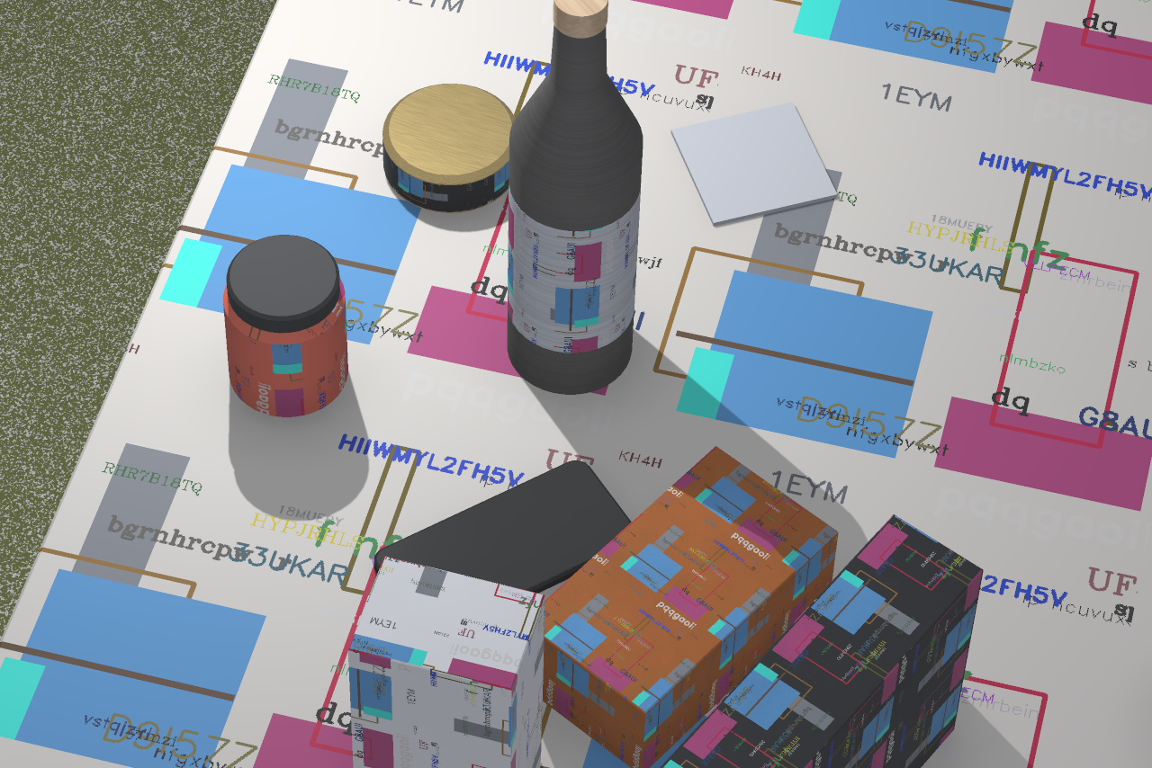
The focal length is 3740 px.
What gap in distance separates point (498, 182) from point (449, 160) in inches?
1.34

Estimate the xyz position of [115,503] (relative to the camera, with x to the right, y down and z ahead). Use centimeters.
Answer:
(-26.9, 7.0, 218.4)

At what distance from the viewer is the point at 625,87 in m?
2.400

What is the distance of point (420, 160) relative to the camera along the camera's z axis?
231.0cm

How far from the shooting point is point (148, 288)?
3.282 metres

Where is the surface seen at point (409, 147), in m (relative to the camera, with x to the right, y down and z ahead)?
(-0.103, -0.146, 2.316)

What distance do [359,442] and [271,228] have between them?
0.582ft

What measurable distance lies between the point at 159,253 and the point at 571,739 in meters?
1.311

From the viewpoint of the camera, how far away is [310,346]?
85.55 inches

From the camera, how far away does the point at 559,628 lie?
6.754 ft

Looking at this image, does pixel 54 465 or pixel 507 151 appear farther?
pixel 54 465

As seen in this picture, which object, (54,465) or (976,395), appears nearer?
(976,395)

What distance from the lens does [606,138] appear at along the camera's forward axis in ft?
6.847

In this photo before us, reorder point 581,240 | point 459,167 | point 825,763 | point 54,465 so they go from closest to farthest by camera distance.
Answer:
point 825,763 → point 581,240 → point 459,167 → point 54,465

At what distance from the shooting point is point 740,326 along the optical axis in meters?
2.278

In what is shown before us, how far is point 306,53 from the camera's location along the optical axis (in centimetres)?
241.2

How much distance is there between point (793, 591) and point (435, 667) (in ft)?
0.870
